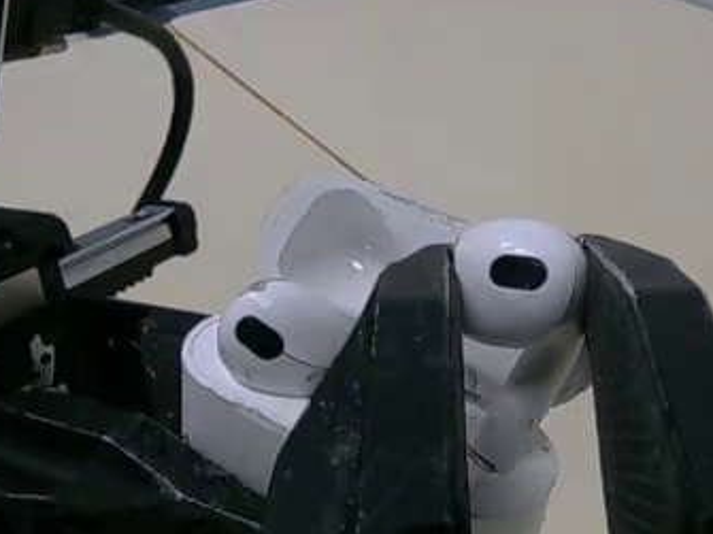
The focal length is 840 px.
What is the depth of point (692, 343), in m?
0.07
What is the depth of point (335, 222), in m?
0.12
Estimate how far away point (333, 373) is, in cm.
7.5
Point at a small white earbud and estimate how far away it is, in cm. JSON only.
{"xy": [284, 335], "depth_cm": 10.5}
